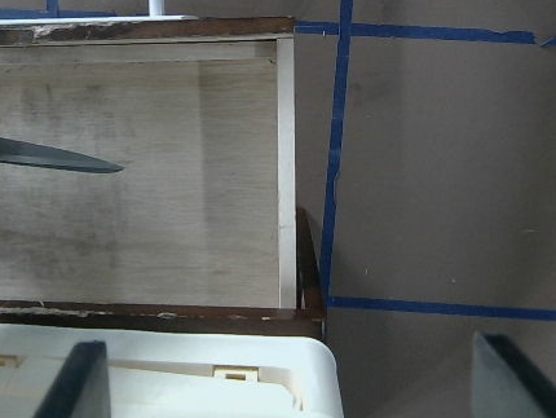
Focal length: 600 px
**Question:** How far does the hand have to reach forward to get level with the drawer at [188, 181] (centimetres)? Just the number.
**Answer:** 23.4

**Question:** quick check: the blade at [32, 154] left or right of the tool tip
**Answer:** left

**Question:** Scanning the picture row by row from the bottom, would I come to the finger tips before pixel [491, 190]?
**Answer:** Yes.

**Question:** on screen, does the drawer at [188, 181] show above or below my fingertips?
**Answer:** Above.

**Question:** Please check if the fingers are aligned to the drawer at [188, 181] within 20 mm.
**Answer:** No.

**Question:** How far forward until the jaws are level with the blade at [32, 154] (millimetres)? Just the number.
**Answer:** 166

